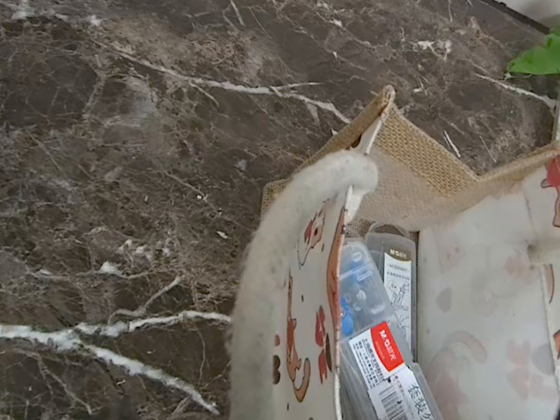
> From where this photo was taken, how far away is the spot at (508, 261) (inches)? Return JSON.
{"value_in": 11.9}
> What's the distance from my viewpoint to the spot at (278, 148) (inches)? Return JSON.
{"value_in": 15.0}
> between the spot at (214, 279) and the spot at (449, 45) which is further from camera
Return JSON.
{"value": "spot at (449, 45)"}
